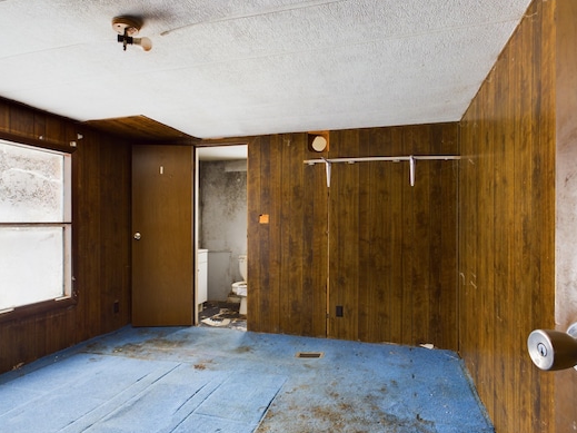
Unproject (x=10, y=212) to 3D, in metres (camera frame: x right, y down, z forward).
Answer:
(-2.28, -0.03, 2.80)

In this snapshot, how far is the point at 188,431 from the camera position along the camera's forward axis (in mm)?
1961

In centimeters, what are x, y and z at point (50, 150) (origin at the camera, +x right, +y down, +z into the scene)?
(-216, -59, 311)

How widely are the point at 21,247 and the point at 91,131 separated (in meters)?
1.32

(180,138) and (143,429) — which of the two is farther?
(180,138)

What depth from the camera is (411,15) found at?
1.59m

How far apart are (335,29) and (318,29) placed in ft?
0.27

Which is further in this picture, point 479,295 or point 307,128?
point 307,128

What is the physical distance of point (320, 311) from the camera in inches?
143

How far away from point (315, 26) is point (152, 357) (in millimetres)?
2899

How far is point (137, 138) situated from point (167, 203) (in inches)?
32.3

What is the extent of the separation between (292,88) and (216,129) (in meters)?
1.38

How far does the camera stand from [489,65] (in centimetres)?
209

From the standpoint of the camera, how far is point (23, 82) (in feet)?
7.69

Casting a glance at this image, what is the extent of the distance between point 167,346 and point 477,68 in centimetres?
341

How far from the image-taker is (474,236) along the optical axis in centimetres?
254

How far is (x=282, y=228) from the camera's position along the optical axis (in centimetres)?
378

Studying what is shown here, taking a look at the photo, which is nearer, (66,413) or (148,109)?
(66,413)

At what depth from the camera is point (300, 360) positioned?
3038mm

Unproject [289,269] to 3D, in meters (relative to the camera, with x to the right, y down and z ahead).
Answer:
(0.01, 0.58, 3.75)

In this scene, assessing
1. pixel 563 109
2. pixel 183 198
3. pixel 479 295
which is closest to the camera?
pixel 563 109

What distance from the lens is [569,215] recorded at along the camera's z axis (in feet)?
1.91

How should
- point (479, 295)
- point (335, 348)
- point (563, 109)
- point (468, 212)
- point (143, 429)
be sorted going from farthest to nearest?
point (335, 348) → point (468, 212) → point (479, 295) → point (143, 429) → point (563, 109)
